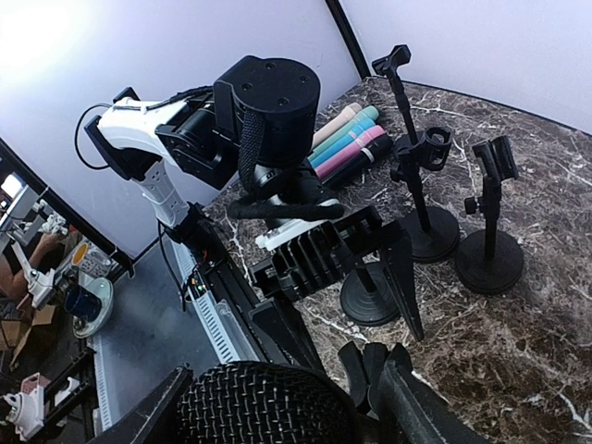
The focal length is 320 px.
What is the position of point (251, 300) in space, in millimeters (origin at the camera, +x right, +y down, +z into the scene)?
(-71, 150, 600)

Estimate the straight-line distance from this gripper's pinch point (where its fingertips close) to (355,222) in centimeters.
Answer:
13.8

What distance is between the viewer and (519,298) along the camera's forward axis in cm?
36.1

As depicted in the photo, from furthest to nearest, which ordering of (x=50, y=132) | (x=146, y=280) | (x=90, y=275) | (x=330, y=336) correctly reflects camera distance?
(x=90, y=275)
(x=146, y=280)
(x=50, y=132)
(x=330, y=336)

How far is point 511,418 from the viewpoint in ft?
0.889

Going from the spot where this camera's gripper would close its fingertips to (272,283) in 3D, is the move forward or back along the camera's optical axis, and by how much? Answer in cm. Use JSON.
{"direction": "forward", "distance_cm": 13.2}

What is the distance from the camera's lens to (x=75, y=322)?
0.779 meters

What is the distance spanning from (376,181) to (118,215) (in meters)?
0.711

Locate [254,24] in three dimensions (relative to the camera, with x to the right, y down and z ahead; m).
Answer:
(-0.094, -0.567, 0.784)

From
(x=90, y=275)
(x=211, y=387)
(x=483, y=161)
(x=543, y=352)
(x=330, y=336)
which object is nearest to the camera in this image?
(x=211, y=387)

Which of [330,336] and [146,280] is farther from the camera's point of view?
[146,280]

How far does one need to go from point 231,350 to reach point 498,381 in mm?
440

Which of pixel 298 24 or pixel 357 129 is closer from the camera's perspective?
pixel 357 129

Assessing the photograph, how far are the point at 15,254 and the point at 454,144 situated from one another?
1.692 metres

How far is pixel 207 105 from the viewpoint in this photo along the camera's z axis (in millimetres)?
286

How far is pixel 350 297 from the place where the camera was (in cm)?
49.1

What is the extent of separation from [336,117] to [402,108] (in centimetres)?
27.5

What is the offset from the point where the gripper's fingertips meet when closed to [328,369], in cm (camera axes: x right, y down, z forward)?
(6.2, 16.9, 34.7)

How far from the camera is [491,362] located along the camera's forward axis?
331 mm

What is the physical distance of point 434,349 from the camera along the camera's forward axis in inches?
15.17

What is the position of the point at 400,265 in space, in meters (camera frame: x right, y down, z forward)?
(0.075, 0.028, 0.201)

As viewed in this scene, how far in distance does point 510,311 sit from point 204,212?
2.567 ft

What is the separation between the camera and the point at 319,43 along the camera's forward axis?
90.6 cm

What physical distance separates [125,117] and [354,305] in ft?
1.392

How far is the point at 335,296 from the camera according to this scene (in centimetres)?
52.2

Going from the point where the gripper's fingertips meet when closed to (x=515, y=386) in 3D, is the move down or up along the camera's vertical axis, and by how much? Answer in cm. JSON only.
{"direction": "down", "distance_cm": 15.6}

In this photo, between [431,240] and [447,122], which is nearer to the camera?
[431,240]
